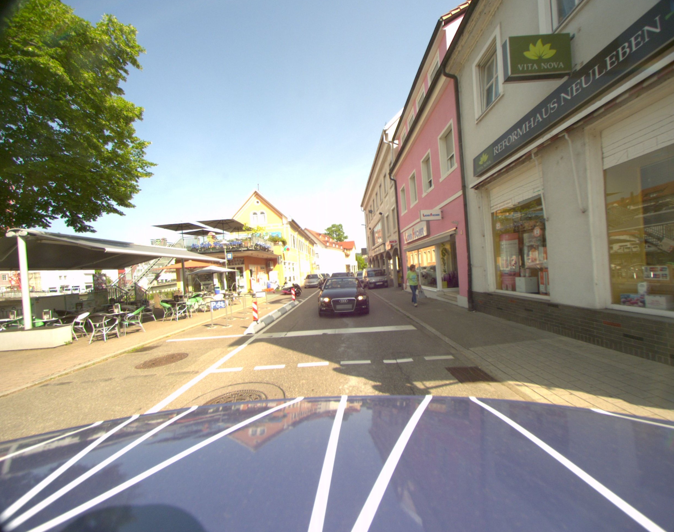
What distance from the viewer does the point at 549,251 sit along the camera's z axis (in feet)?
15.2

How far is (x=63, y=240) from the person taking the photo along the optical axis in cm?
823

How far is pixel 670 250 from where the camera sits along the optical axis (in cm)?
347

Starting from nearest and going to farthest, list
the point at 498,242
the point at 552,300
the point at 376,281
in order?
the point at 552,300
the point at 498,242
the point at 376,281

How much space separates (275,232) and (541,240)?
81.5 feet

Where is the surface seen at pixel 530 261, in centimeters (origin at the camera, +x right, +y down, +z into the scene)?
(464, -11, 579)

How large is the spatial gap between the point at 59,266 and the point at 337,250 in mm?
70630

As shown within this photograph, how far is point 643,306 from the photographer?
3403 millimetres

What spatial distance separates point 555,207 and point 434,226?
19.8 feet

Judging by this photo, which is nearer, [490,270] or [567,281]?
[567,281]

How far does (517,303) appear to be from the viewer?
5709mm

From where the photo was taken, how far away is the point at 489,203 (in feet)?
21.9

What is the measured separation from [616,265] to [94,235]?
1485 cm

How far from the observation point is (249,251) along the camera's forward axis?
20879 mm

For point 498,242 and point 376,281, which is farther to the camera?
point 376,281

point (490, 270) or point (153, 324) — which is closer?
point (490, 270)

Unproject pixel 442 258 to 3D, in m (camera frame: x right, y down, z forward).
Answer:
(5.26, -0.37, 12.13)

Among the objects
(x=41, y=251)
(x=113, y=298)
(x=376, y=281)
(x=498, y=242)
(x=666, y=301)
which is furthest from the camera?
(x=376, y=281)

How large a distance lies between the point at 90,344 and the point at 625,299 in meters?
12.1

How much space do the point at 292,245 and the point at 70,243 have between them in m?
24.0

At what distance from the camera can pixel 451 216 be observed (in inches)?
344

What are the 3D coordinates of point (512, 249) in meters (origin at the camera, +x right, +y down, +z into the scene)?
(4.56, -0.43, 6.31)

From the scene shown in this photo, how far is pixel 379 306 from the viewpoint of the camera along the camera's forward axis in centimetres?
1145
